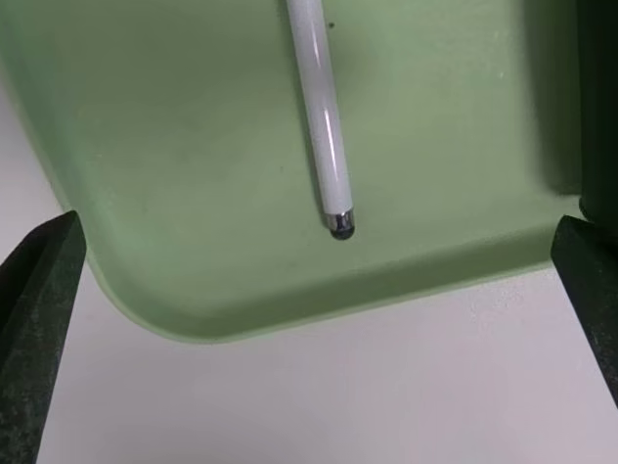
Input: Is the camera more than 12in away from pixel <115, 448>? Yes or no?
Output: No
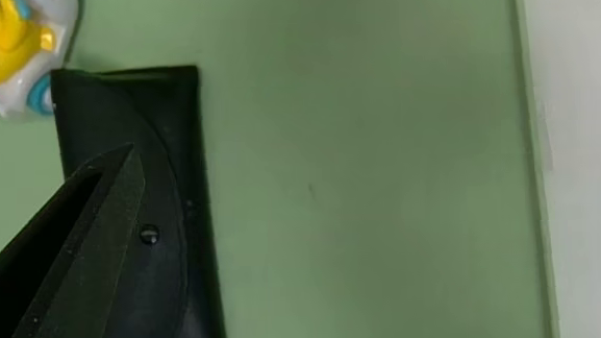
Input: Is the camera more than 20in away from pixel <271, 91>? Yes or no?
Output: No
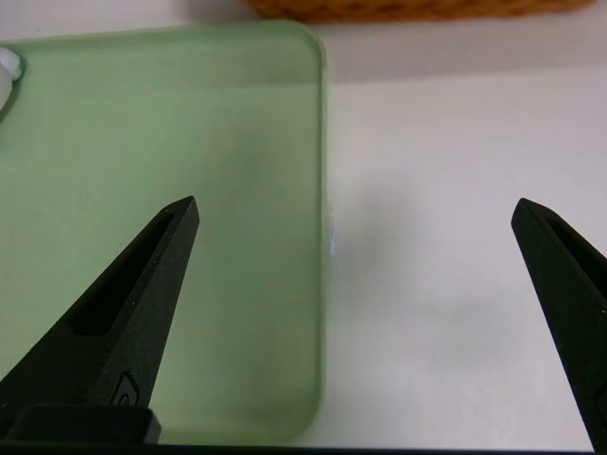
Input: Is the camera more than 7in away from pixel <310, 103>? Yes or no?
Output: Yes
